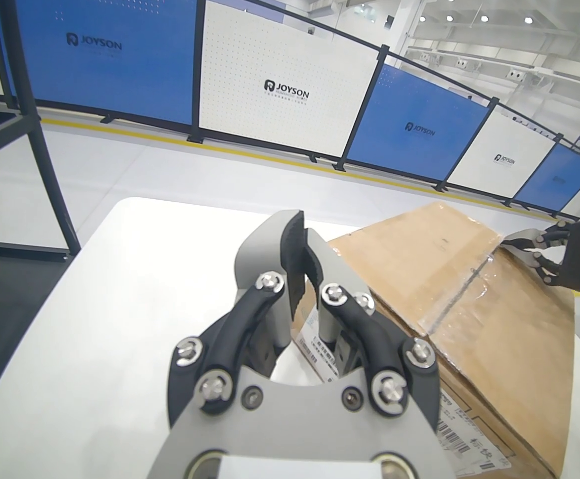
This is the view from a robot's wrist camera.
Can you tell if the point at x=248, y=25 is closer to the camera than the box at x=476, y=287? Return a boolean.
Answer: False
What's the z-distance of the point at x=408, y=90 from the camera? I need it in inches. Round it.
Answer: Approximately 86 inches.
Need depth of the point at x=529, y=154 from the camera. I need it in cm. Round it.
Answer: Approximately 279 centimeters.
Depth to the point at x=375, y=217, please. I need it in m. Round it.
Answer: Approximately 2.01 meters.
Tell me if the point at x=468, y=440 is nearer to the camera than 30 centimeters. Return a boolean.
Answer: True
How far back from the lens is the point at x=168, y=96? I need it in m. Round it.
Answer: Approximately 1.98 meters.
